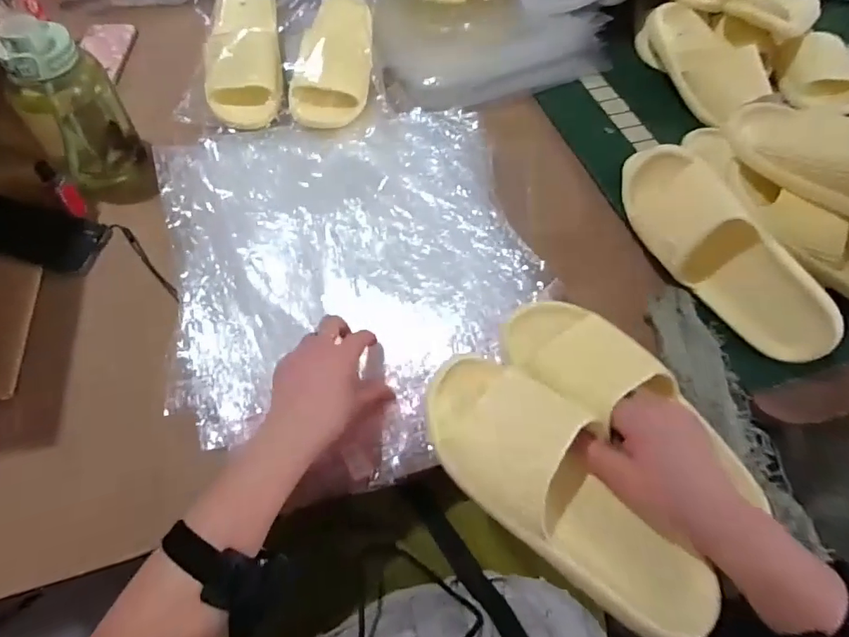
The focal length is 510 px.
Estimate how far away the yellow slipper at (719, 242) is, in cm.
56.3
